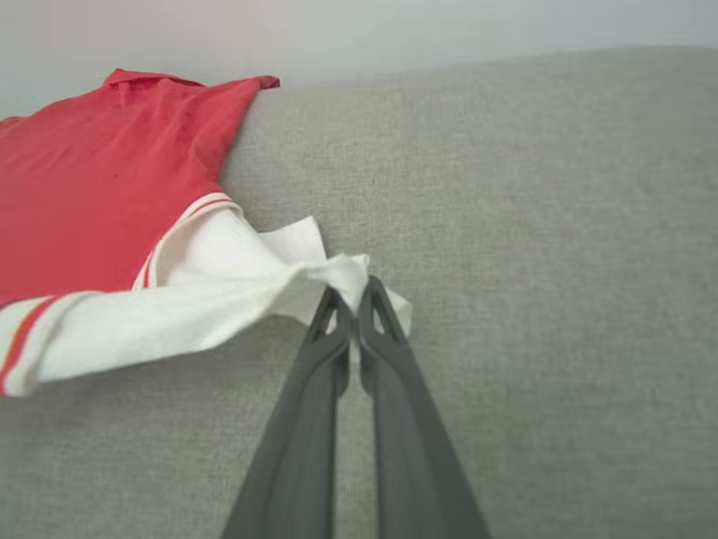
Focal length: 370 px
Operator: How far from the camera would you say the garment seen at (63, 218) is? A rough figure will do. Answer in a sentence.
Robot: Measured from the camera, the garment seen at (63, 218) is 0.22 meters away.
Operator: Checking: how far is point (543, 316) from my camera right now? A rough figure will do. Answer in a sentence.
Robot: The distance from the camera to point (543, 316) is 0.15 meters.
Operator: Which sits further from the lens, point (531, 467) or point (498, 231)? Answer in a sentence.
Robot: Between point (498, 231) and point (531, 467), the object deeper in the scene is point (498, 231).
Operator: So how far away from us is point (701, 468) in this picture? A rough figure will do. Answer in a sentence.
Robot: The camera depth at point (701, 468) is 0.12 meters.
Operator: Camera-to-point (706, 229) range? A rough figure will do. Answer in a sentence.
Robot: Point (706, 229) appears at a camera distance of 0.17 meters.
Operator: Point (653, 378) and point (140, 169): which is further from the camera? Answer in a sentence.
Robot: In terms of distance to the camera, between point (653, 378) and point (140, 169) the larger belongs to point (140, 169).
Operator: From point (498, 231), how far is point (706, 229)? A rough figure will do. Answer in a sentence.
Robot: Taking depth into account, point (498, 231) and point (706, 229) are 0.10 meters apart.
